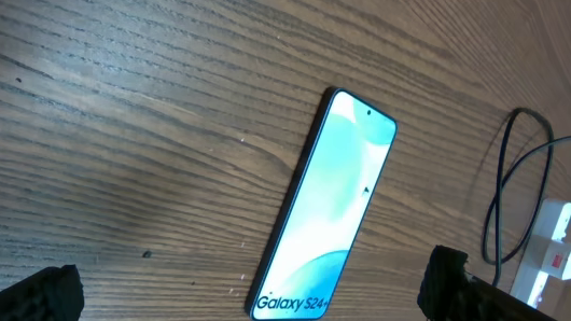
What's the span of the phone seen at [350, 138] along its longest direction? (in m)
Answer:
0.155m
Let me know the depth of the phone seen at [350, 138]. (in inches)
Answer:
9.0in
